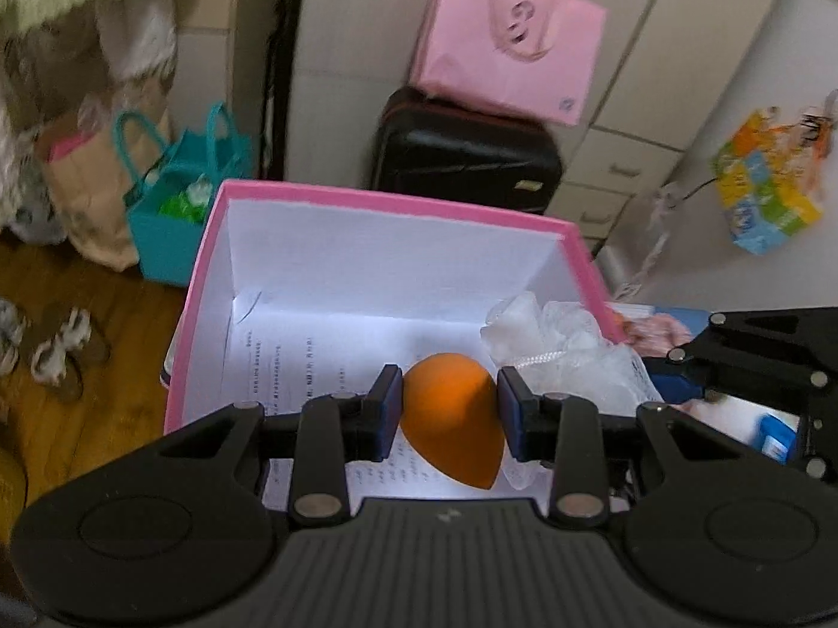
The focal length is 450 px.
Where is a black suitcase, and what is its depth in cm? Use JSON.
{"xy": [435, 149], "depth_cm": 75.2}
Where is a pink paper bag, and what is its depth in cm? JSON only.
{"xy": [508, 44], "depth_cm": 71.0}
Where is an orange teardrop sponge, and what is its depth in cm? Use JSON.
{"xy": [452, 425], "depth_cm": 14.3}
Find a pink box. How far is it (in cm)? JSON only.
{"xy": [315, 287], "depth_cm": 27.3}
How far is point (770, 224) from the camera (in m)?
0.723
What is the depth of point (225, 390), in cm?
23.2
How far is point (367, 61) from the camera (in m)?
0.816
